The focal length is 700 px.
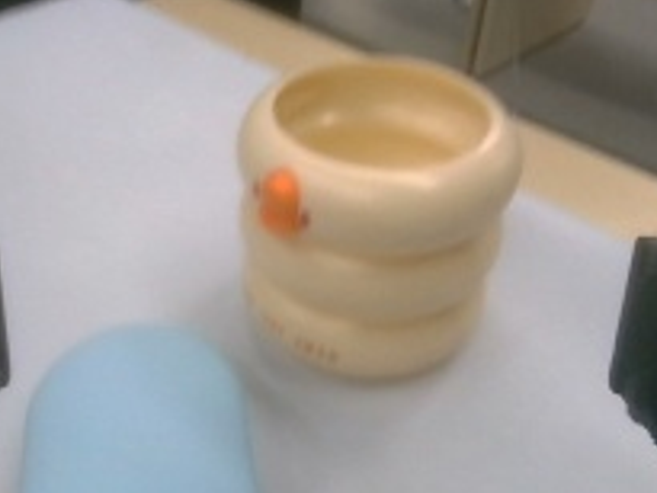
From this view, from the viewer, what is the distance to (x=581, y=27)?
2.25 meters

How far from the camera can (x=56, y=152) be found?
1.319 feet

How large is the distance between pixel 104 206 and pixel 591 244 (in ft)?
0.82

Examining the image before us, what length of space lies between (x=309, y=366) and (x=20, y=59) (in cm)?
34.8

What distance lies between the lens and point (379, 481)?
0.841ft

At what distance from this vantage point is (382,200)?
0.745 ft

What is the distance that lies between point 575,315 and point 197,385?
0.577 feet

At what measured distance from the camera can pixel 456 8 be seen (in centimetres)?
228.8

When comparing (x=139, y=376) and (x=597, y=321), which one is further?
(x=597, y=321)

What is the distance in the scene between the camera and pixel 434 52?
205.3cm

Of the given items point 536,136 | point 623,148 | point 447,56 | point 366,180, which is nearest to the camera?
point 366,180

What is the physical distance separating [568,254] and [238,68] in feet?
0.85

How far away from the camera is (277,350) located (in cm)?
29.9

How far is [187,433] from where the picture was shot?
0.739 feet

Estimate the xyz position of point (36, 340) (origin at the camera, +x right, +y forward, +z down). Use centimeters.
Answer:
(-12.7, 29.3, 4.2)

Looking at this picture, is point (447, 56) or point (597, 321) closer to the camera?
point (597, 321)

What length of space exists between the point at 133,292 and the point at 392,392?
12.6 cm

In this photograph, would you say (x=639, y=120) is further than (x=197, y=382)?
Yes

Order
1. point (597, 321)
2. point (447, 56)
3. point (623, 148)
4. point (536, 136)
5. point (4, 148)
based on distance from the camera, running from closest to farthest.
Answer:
1. point (597, 321)
2. point (4, 148)
3. point (536, 136)
4. point (623, 148)
5. point (447, 56)

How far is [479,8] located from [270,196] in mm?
1710

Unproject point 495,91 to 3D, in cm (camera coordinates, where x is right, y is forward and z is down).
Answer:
(43.8, 190.8, -41.6)

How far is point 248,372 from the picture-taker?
288 mm

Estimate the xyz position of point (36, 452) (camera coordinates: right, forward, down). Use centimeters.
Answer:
(-9.4, 21.8, 6.7)
